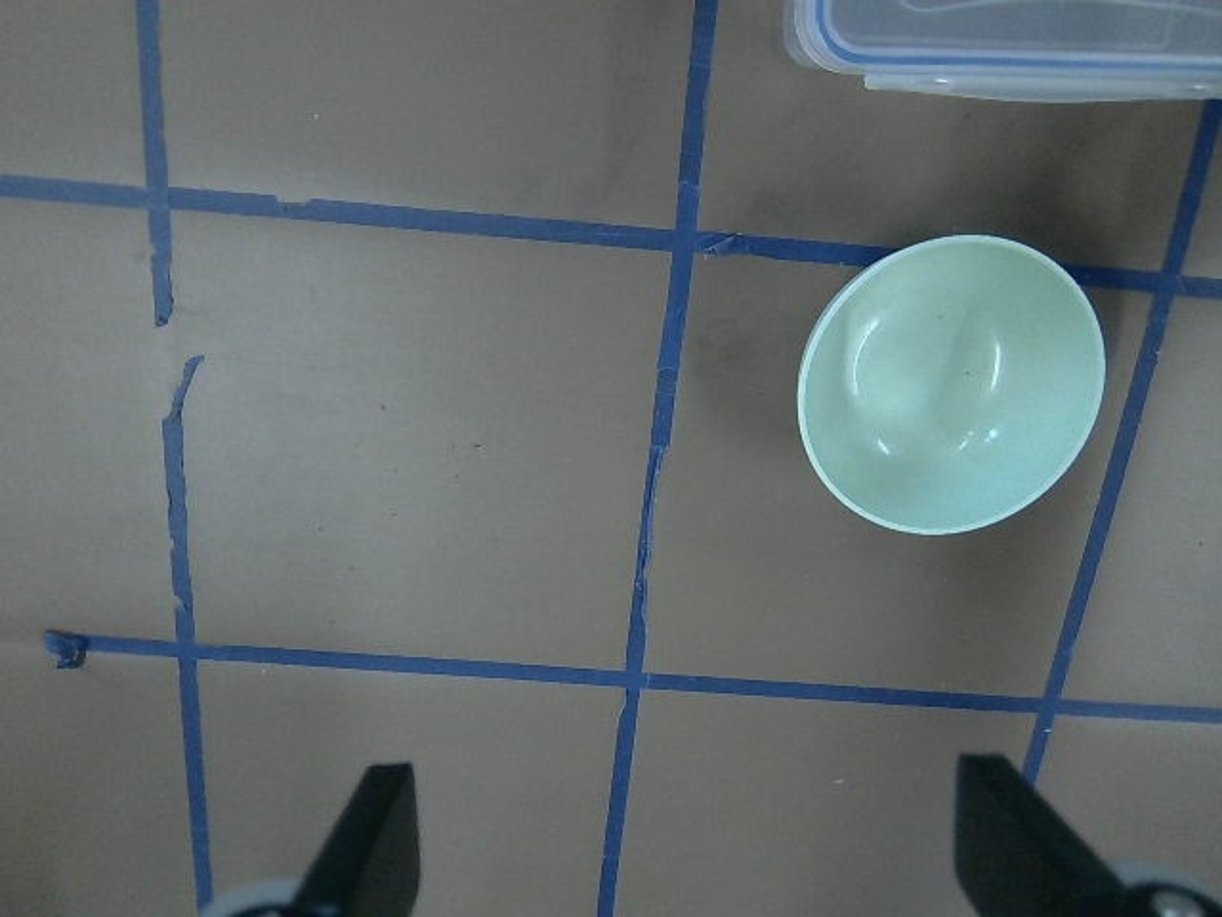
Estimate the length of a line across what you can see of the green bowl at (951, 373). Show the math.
Actual size ≈ 13.3 cm
Edges: (951, 237), (951, 532)
Size in pixels = 532 - 237 = 295 px
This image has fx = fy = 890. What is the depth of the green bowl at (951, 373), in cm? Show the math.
Depth = focal length · actual size / size in pixels = 890 · 13.3 / 295 = 40.1 cm
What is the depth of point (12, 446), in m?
0.450
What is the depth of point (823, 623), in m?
0.489
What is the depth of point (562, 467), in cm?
45.8
